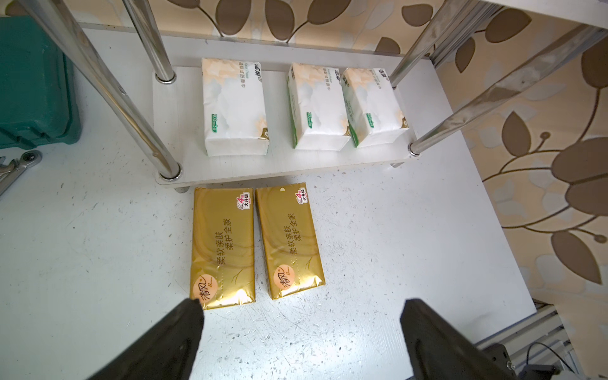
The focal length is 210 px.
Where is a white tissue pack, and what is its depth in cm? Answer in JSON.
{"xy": [233, 94], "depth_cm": 30.7}
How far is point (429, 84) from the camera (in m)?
0.641
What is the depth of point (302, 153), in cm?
37.6
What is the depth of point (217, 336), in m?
0.320
